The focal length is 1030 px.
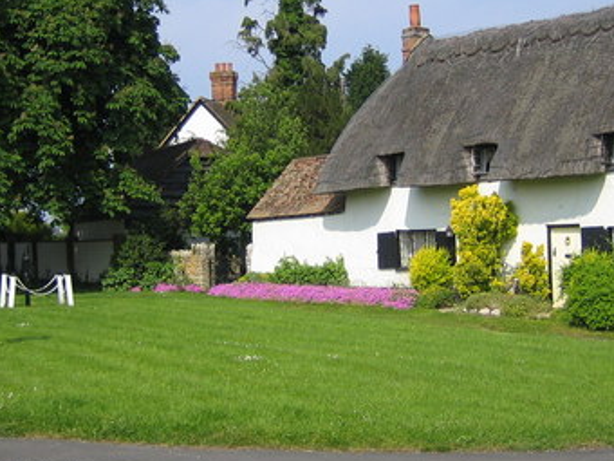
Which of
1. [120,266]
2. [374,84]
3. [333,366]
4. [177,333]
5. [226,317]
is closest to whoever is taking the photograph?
[333,366]

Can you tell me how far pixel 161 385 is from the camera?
13.6m

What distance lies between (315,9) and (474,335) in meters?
39.1

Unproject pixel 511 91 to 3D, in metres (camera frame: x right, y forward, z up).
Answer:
(5.67, 28.16, 3.85)

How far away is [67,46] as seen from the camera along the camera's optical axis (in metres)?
31.3

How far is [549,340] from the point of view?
19871mm

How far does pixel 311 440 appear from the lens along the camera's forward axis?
35.3 feet

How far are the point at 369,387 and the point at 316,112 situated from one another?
3154 cm

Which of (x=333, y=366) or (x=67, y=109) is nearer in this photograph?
(x=333, y=366)

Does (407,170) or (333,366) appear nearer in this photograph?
(333,366)

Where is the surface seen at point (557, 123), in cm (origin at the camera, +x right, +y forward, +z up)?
(636, 2584, 271)

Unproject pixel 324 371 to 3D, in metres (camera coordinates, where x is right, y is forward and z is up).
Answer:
(0.25, 14.91, -2.04)

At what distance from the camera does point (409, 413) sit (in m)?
11.9

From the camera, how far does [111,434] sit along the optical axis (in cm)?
1109

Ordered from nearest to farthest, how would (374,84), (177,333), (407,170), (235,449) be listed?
(235,449) → (177,333) → (407,170) → (374,84)

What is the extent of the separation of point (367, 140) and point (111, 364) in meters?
17.1

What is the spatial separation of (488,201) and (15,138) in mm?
14177

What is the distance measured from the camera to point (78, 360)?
52.8ft

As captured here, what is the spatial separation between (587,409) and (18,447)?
6554mm

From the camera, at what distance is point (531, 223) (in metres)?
26.7

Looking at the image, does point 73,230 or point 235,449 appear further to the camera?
point 73,230

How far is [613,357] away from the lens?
677 inches

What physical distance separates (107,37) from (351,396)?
2310 cm
